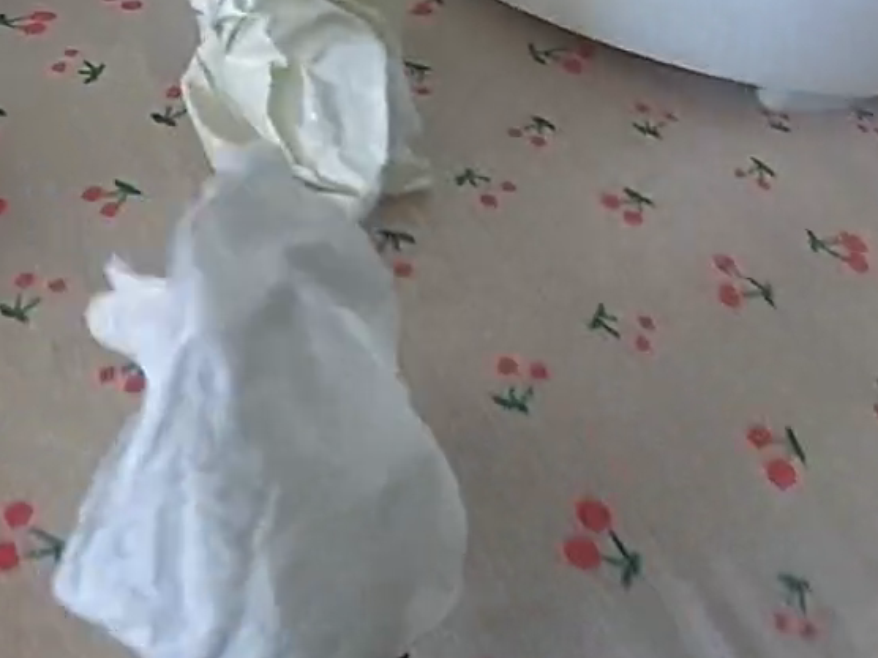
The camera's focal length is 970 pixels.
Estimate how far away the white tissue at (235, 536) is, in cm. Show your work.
Real size ≈ 3.9 cm
Opposite edges: (132, 649), (396, 363)
Size in pixels = √((396 − 132)² + (649 − 363)²) = 389 px
Distance = focal length × real size / size in pixels = 970 × 3.9 / 389 = 9.7 cm
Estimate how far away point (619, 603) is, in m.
0.155
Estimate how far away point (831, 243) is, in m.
0.202
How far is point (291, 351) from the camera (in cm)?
9.3
